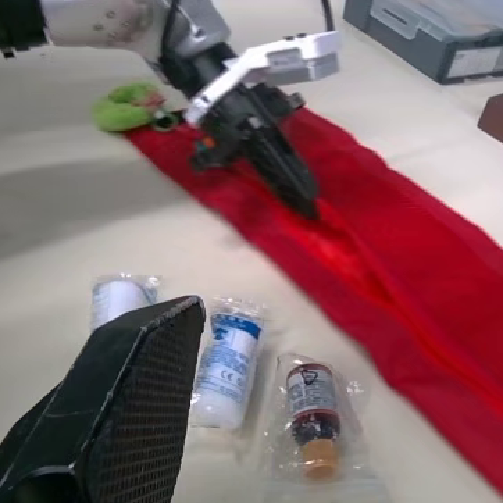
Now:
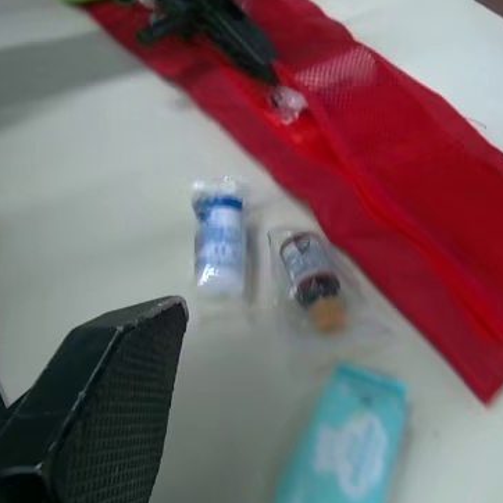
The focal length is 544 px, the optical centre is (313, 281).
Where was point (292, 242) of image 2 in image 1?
[300, 372]
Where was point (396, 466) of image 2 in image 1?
out of view
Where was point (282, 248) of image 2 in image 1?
[289, 376]
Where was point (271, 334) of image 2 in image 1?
[268, 473]
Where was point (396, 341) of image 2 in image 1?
[404, 485]
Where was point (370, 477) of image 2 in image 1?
out of view
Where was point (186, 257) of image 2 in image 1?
hidden
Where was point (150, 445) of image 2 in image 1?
on the gripper
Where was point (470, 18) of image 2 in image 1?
[474, 145]
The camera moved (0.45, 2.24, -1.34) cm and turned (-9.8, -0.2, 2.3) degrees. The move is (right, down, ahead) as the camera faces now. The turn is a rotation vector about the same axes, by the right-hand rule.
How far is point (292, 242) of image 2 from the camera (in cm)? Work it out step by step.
In image 1: (300, 372)
Lens distortion: small
Corrected for the turn = (300, 372) rotated by (9.8, 0.2, -2.3) degrees = (304, 279)
Parallax in y = 279 - 242 = 37 px
Pixels from centre = 279 - 281 = -2 px
Depth = (focal length · move down - pixels from centre · move ahead) / parallax = (544 · 2.24 - (-2) · (-1.34)) / 37 = (1218.56 - 2.68) / 37 = 1215.88 / 37 = 32.9 cm
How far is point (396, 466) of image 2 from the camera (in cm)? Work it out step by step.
In image 1: out of view, so can't triangulate
Depth by eye ≈ 27.7 cm
